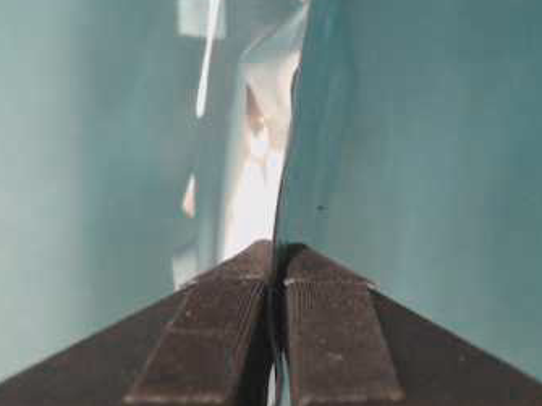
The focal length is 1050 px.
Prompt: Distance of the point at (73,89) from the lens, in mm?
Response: Around 310 mm.

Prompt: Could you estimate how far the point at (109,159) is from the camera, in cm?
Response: 32.1 cm.

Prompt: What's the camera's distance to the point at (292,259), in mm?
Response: Looks like 141 mm.

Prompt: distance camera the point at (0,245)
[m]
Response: 0.329 m.

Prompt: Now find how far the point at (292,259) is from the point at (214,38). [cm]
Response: Approximately 17.7 cm.

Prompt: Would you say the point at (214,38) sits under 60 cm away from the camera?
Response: yes

